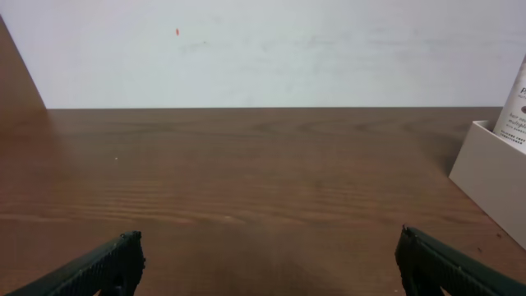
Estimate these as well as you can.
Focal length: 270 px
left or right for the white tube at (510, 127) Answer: Right.
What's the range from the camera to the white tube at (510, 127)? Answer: 29.4 cm.
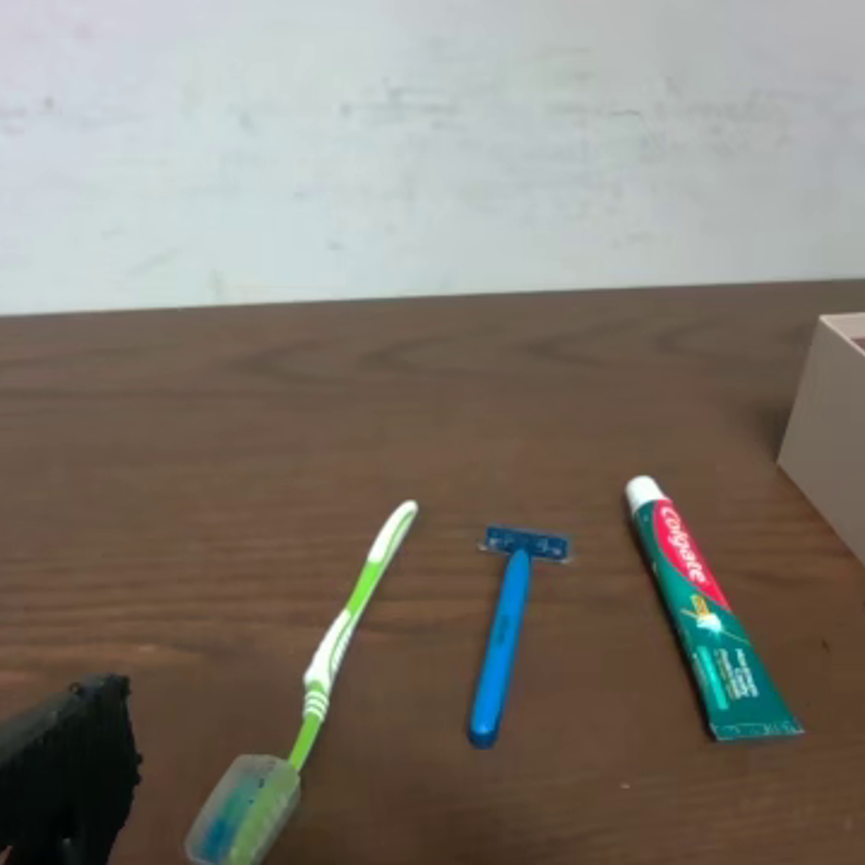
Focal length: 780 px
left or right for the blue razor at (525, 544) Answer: Right.
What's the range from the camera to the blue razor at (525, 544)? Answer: 36.6 cm.
